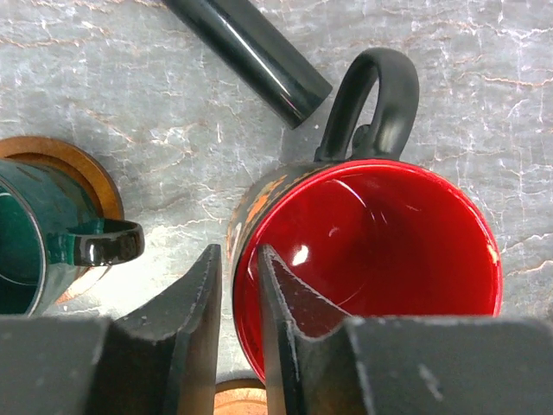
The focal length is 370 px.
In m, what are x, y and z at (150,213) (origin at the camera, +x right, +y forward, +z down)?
(-0.084, 0.243, 0.004)

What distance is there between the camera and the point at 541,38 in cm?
27.0

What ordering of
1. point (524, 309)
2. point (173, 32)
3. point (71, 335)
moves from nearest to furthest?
point (71, 335) → point (173, 32) → point (524, 309)

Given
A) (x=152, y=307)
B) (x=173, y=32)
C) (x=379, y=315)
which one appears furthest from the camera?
(x=173, y=32)

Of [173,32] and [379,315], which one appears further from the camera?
[173,32]

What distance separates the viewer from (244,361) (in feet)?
0.86

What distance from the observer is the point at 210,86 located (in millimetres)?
241

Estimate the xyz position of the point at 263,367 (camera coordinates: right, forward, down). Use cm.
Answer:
(-0.5, 14.1, 6.0)

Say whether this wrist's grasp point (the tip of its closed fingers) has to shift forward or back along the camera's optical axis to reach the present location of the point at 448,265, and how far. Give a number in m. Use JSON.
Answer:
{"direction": "forward", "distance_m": 0.023}

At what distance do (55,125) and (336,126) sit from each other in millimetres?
177

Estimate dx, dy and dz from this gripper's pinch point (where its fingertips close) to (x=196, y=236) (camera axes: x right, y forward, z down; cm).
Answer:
(-4.0, 10.1, 0.2)

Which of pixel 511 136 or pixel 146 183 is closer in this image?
pixel 146 183

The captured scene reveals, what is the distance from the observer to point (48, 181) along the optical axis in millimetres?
179

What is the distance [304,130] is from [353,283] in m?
0.10

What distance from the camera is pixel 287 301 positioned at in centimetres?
8.9

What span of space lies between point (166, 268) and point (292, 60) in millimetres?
155

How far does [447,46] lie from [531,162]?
0.10 m

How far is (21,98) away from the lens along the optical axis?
224 millimetres

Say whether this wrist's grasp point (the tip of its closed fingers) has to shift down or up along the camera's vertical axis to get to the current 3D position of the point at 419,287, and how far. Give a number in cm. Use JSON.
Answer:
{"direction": "down", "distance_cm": 2.1}

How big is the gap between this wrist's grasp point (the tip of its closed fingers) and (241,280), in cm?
1.6

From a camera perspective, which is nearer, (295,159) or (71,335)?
(71,335)

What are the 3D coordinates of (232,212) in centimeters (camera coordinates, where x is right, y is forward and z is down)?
(-3.0, 25.1, 0.3)

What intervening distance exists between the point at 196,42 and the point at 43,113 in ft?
0.36

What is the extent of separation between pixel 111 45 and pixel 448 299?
238mm

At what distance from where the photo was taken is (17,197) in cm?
14.4

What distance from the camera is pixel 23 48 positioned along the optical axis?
8.70 inches

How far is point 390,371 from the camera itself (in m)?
0.03
